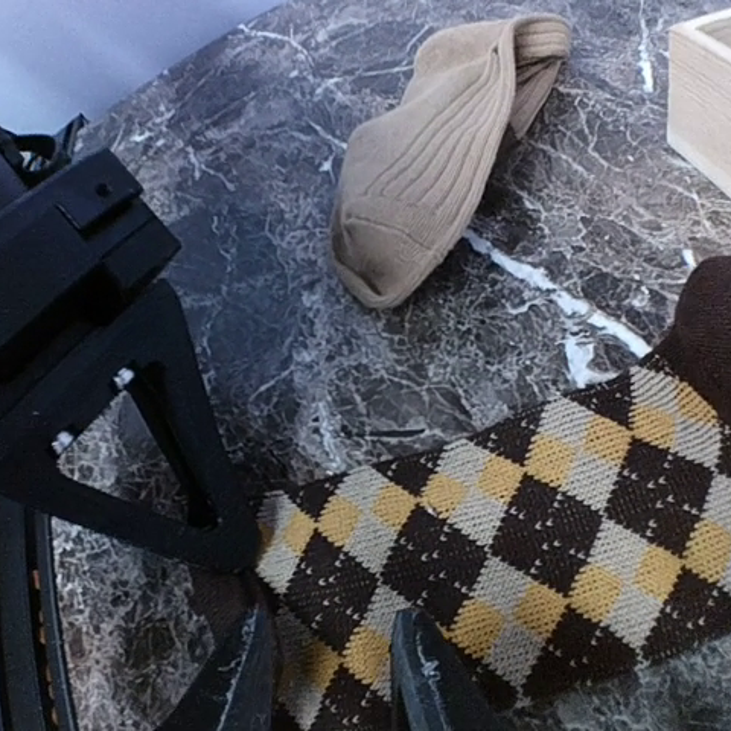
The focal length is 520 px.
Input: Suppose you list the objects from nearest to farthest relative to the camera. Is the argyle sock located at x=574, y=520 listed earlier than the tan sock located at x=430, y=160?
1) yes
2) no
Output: 1)
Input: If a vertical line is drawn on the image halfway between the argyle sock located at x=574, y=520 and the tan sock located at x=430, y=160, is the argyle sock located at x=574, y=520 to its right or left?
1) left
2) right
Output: 2)
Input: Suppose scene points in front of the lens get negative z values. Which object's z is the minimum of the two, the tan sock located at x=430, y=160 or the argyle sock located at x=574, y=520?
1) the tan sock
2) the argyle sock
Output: 1)
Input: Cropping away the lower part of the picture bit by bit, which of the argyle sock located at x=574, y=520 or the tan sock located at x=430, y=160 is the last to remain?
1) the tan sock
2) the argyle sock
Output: 1)
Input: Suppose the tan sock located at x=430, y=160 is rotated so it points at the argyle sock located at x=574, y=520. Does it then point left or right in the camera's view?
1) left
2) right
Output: 2)
